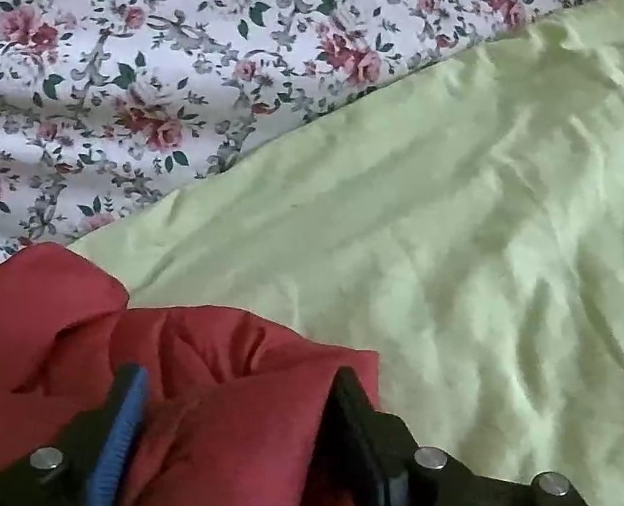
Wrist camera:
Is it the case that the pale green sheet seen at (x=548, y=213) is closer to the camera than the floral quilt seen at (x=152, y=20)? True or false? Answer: true
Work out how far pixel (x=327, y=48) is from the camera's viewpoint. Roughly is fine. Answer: 0.28 m
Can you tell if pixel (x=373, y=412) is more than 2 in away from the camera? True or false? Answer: true
